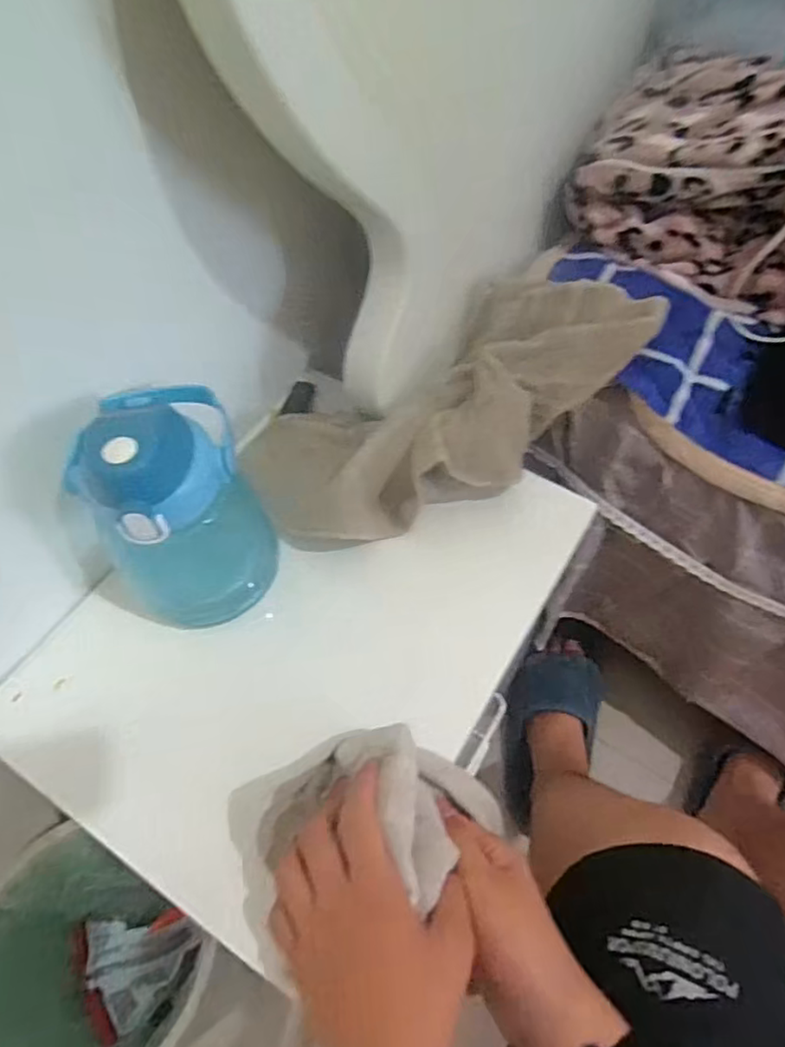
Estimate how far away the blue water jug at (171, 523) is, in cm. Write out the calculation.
Endpoints: (123, 392), (219, 625)
Real size ≈ 19.1 cm
Size in the image = √((219 − 123)² + (625 − 392)²) = 252 px
Focal length ≈ 620 px
Depth = focal length × real size / size in the image = 620 × 19.1 / 252 = 47.0 cm
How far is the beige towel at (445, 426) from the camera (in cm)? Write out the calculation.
Endpoints: (275, 529), (663, 300)
Real size ≈ 42.5 cm
Size in the image = √((663 − 275)² + (529 − 300)²) = 451 px
Depth = focal length × real size / size in the image = 620 × 42.5 / 451 = 58.4 cm
